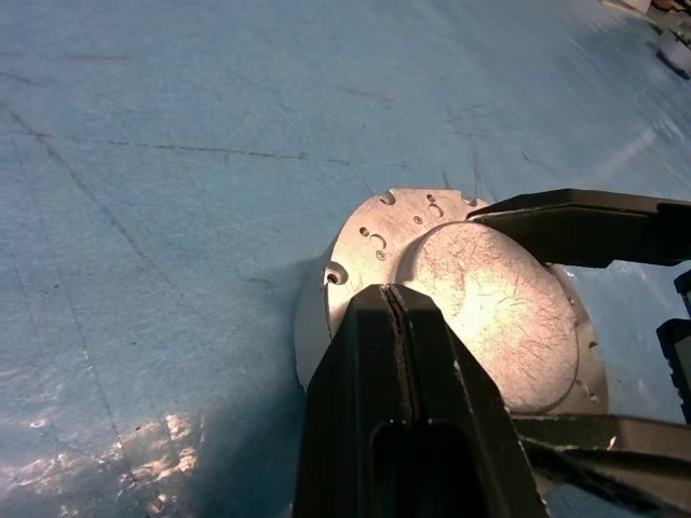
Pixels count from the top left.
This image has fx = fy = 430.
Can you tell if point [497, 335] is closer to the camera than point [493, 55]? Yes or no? Yes.
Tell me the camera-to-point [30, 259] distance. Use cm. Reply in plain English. The range from the camera to point [30, 259] is 10.8 centimetres.
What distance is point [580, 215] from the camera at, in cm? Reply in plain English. Relative to the camera, point [580, 215] sits at a depth of 12.3 centimetres.
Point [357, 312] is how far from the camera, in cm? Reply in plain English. The estimated depth of point [357, 312] from the camera is 8.5 centimetres.
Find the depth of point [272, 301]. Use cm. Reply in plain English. The range from the camera to point [272, 301] is 13.5 centimetres.
